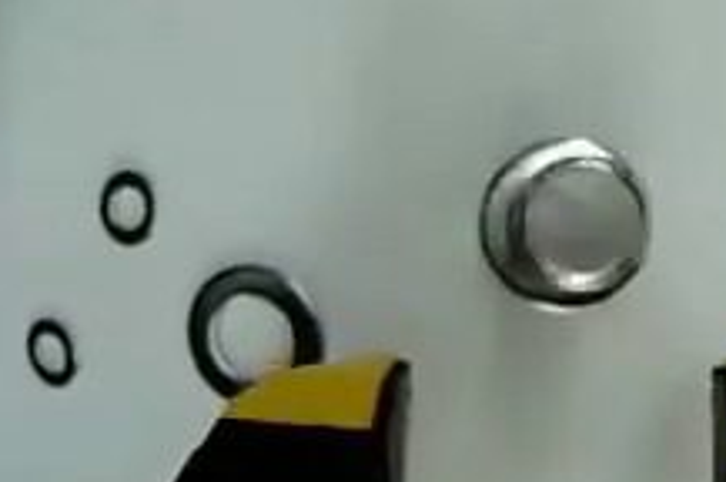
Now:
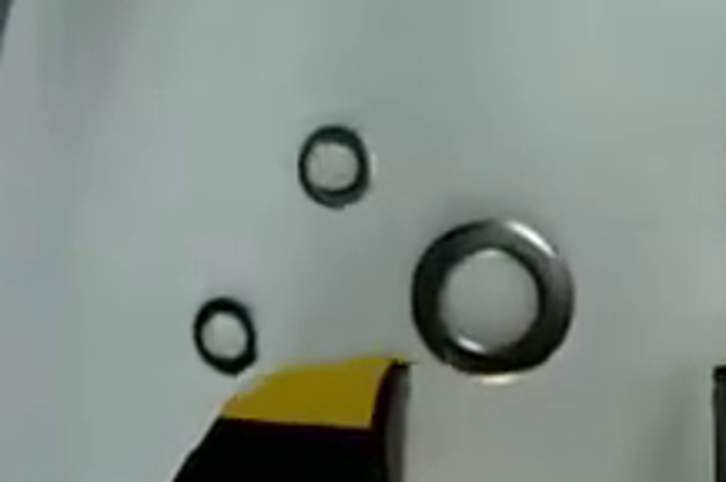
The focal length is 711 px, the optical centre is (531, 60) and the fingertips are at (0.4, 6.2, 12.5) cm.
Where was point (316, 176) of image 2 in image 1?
[114, 216]
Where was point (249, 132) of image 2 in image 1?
[68, 172]
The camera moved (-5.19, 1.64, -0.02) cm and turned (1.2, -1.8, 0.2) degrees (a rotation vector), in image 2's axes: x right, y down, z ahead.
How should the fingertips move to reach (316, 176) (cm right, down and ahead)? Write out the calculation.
In image 1: (114, 216)
Lens distortion: too large to triangulate
Depth ~ 16.1 cm
Right of the camera ~ -5.1 cm
Down from the camera ~ 2.7 cm
From the fingertips = (right, down, depth) - fingertips = (-5.1, 2.7, 16.1) - (0.4, 6.2, 12.5) = (-5.5, -3.5, 3.6) cm
Would the fingertips close on that exact spot? no
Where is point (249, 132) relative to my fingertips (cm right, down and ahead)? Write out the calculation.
In image 1: (68, 172)
Lens distortion: too large to triangulate
Depth ~ 16.4 cm
Right of the camera ~ -6.9 cm
Down from the camera ~ 1.8 cm
From the fingertips = (right, down, depth) - fingertips = (-6.9, 1.8, 16.4) - (0.4, 6.2, 12.5) = (-7.3, -4.4, 3.9) cm
Would the fingertips close on that exact spot? no
